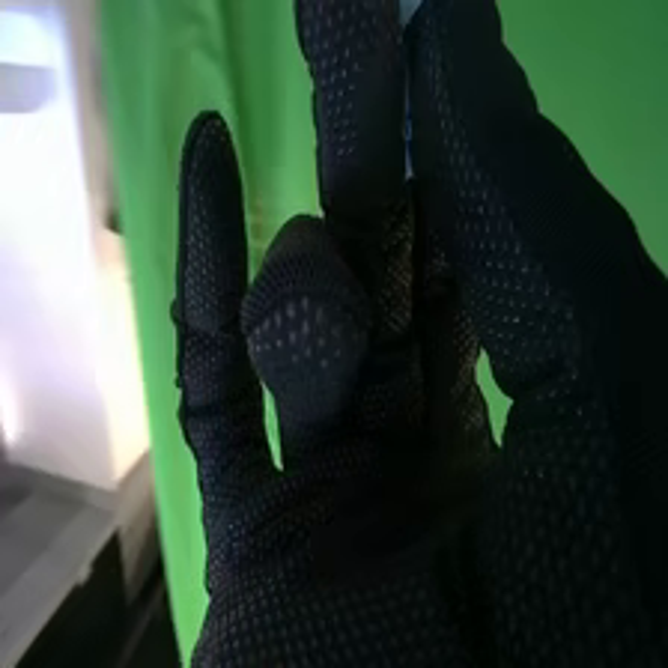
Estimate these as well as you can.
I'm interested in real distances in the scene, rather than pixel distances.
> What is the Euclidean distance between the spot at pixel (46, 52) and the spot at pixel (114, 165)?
Just about 235cm.
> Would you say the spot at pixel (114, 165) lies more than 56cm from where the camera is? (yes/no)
yes
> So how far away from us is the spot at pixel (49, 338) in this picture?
Close to 275cm.
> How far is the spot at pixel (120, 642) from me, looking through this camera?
286cm.
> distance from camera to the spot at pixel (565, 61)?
Somewhere near 57cm.
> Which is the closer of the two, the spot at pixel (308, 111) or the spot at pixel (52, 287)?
The closer one is the spot at pixel (308, 111).
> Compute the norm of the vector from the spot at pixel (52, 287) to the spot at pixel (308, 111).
I'd say 298cm.
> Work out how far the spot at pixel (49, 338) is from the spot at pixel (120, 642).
About 156cm.
